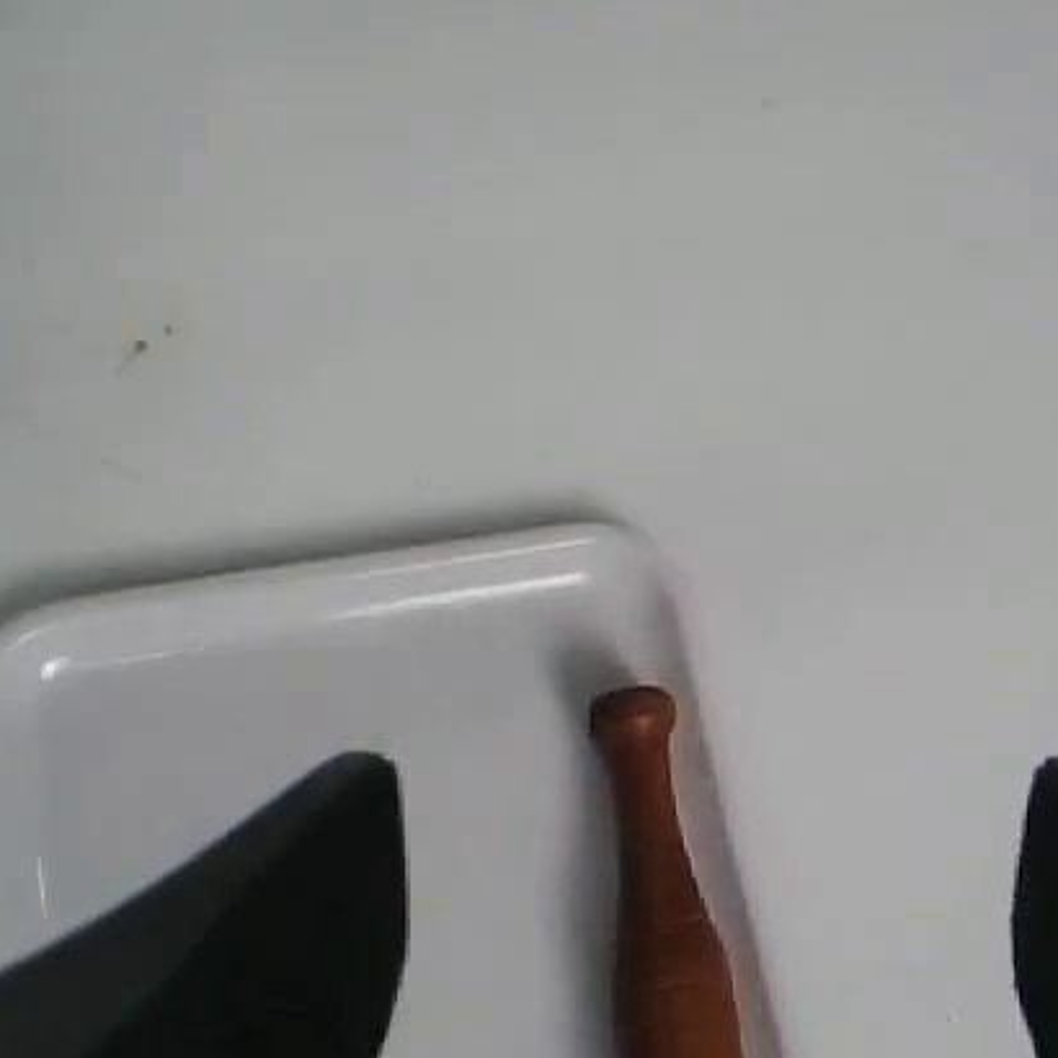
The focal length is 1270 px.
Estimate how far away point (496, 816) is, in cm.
35.4
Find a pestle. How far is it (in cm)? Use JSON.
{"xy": [669, 971], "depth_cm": 32.1}
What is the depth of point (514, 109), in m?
0.424
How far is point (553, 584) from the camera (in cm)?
37.9
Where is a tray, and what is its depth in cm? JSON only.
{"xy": [264, 661], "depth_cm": 35.2}
